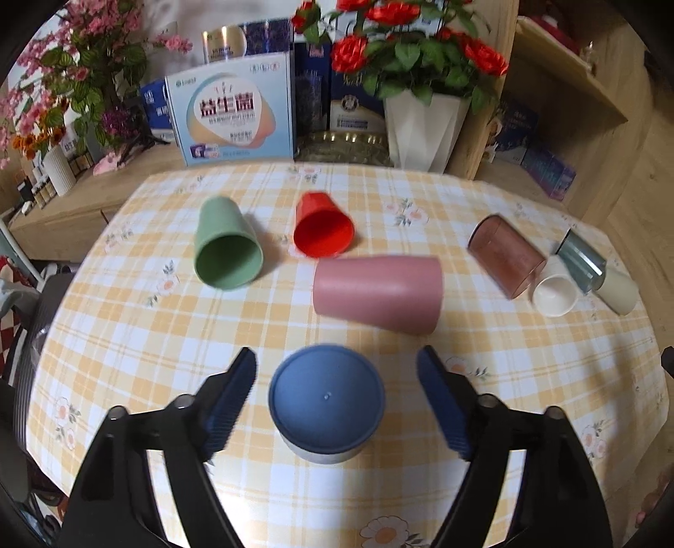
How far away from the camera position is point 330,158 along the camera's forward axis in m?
0.507

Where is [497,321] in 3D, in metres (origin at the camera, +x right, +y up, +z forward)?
(0.184, -0.047, 0.250)

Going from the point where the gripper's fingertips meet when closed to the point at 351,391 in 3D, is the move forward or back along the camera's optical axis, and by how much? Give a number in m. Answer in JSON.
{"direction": "back", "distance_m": 0.022}

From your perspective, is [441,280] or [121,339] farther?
[121,339]

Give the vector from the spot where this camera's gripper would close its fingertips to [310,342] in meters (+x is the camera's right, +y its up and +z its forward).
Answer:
(-0.022, -0.022, 0.100)

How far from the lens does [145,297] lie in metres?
0.247

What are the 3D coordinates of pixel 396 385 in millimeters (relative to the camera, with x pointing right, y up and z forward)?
(53, -91, 209)

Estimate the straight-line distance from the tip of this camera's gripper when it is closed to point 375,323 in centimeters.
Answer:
9.7

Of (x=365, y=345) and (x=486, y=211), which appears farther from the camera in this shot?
(x=486, y=211)

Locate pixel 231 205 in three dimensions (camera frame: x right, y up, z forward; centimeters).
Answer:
(-12.0, 8.6, 27.3)

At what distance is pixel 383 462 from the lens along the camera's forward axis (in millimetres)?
166

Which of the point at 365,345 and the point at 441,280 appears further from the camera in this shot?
the point at 365,345

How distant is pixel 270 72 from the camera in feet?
1.170

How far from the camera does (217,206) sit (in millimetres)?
260

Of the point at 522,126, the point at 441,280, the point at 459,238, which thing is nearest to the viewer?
the point at 441,280

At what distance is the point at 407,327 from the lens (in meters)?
0.209

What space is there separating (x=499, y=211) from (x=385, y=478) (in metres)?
0.448

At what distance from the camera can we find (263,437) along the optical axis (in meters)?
0.175

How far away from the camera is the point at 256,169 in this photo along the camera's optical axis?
42.3cm

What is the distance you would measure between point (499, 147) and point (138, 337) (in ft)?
3.085

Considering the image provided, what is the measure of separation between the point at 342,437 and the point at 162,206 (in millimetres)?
440

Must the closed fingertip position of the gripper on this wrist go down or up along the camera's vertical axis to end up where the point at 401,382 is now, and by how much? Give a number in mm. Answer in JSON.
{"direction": "down", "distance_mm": 56}

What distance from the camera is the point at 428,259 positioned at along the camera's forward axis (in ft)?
0.674

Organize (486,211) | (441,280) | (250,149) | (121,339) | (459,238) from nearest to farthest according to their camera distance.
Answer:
(441,280)
(121,339)
(459,238)
(486,211)
(250,149)

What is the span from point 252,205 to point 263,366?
0.238 metres

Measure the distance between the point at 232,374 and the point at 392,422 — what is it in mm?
155

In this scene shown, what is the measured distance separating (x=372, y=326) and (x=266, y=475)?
0.165 meters
